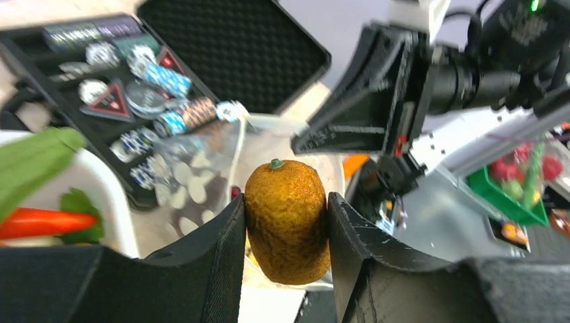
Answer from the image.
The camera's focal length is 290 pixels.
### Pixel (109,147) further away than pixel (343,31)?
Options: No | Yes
No

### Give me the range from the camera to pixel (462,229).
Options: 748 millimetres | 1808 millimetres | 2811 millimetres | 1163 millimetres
748 millimetres

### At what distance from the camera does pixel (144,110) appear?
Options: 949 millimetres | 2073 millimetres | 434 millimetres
434 millimetres

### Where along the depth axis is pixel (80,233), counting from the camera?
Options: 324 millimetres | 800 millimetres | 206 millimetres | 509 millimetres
324 millimetres

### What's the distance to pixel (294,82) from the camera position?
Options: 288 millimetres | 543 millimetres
543 millimetres

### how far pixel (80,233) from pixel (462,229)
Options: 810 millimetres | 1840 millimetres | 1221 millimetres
810 millimetres

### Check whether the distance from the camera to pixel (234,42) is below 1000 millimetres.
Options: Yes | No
Yes

